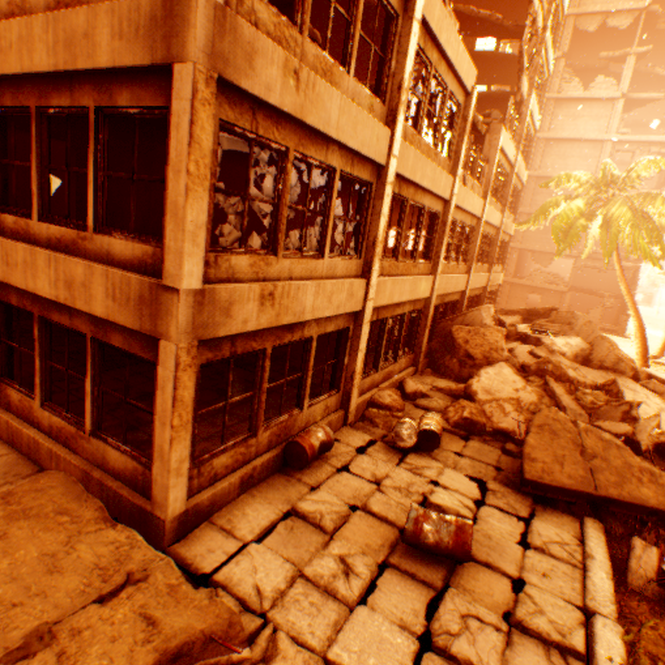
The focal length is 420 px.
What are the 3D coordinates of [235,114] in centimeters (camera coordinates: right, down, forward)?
(-115, -262, 505)

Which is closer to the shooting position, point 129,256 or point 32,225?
point 129,256

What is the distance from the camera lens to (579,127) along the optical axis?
34159 mm

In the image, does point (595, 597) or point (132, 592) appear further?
point (595, 597)

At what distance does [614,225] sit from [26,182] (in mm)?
25641

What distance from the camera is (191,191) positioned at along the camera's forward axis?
15.2 ft

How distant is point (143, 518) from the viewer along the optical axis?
579 centimetres

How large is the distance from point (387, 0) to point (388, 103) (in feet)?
5.28

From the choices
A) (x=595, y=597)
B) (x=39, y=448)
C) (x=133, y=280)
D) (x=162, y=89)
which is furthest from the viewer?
(x=39, y=448)

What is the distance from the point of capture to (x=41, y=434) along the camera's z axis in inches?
279

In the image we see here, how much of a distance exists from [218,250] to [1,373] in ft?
17.7

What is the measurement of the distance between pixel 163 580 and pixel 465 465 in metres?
6.52

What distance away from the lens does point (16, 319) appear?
12.8 meters

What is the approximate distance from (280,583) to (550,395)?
9.10 m

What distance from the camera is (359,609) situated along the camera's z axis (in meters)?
5.00

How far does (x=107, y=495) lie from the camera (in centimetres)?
616

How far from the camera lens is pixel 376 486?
24.8 ft

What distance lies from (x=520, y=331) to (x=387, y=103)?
10.4m

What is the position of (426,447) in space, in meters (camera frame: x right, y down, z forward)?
(2.10, 2.55, 9.23)

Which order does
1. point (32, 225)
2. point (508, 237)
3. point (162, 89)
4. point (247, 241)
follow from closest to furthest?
point (162, 89) → point (32, 225) → point (247, 241) → point (508, 237)

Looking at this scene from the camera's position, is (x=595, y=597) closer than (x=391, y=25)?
Yes

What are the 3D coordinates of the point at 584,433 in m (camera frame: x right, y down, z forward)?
(5.32, 2.12, 8.65)

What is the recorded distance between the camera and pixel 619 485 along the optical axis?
764 centimetres
